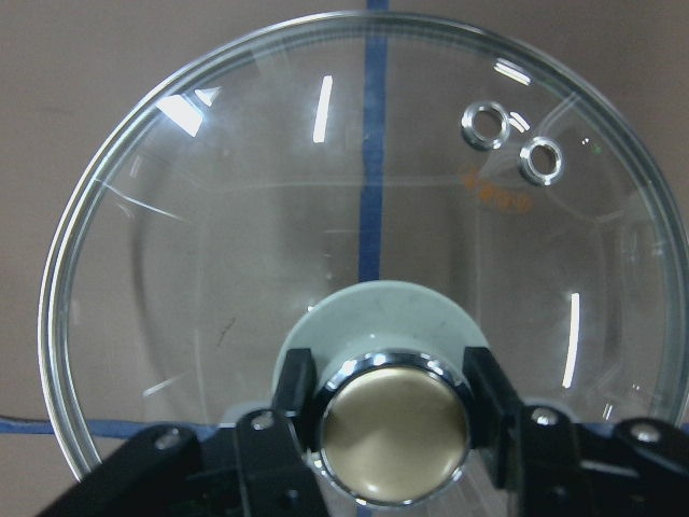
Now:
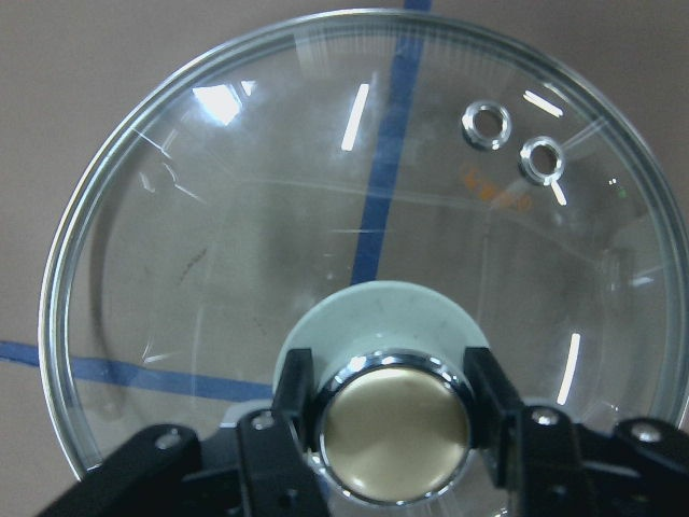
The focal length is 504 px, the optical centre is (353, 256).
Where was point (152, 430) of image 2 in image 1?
on the gripper
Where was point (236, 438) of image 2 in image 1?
on the gripper
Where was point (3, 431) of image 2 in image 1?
hidden
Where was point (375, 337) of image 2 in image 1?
moved
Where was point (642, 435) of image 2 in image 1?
on the gripper
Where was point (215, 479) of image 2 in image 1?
on the gripper
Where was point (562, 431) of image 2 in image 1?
on the gripper
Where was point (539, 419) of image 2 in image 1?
on the gripper
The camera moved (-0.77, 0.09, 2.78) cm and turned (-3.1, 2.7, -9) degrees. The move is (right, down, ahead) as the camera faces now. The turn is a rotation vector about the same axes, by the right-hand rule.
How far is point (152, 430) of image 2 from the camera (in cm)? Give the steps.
Match in image 1: it moves with the camera, so can't triangulate
Depth by eye ~ 10.7 cm
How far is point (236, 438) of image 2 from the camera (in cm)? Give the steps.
Match in image 1: it moves with the camera, so can't triangulate
Depth by eye ~ 10.5 cm
